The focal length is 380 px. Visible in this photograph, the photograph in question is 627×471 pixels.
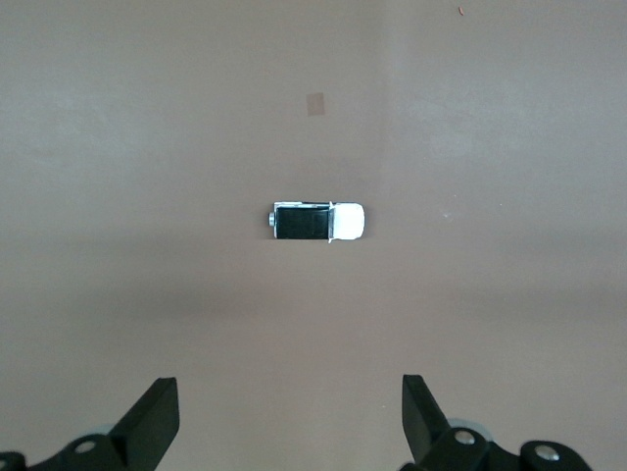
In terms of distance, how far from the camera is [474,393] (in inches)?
23.91

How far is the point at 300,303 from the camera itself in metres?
0.578

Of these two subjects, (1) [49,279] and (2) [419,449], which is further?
(1) [49,279]

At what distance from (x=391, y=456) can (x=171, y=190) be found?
0.549m

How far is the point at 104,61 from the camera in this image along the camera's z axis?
0.514 meters

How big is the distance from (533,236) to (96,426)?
0.746 metres

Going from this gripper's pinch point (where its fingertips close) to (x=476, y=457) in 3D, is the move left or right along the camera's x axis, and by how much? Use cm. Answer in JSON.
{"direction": "right", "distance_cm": 5.1}

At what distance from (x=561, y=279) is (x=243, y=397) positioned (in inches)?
20.81

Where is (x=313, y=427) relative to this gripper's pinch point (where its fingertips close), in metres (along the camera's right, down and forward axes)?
(0.006, 0.242, 0.450)

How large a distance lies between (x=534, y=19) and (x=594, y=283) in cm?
39.4

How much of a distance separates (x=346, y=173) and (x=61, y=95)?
410 mm

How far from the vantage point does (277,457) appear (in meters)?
0.623

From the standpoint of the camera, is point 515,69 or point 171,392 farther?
point 515,69

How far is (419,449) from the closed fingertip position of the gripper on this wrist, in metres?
0.060

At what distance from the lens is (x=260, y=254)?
564 mm

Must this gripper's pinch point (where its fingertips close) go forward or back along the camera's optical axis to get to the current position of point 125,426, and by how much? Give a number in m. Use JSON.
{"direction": "back", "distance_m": 0.048}

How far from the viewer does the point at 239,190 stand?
1.796 ft

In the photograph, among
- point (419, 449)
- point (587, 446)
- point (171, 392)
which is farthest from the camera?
point (587, 446)

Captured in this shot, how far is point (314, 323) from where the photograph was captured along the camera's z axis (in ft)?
1.915

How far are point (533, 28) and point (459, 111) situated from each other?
144mm

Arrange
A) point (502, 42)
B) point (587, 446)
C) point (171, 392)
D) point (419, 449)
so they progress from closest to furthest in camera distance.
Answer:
point (419, 449)
point (171, 392)
point (502, 42)
point (587, 446)

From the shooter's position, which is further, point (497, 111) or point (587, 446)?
point (587, 446)

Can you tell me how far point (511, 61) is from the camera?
52.2 centimetres

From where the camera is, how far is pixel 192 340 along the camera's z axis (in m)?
0.585

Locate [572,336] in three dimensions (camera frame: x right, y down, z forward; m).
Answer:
(0.403, 0.151, 0.592)

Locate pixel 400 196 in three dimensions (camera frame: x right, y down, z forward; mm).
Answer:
(122, -62, 552)

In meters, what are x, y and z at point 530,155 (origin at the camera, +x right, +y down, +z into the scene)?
(0.309, -0.121, 0.544)
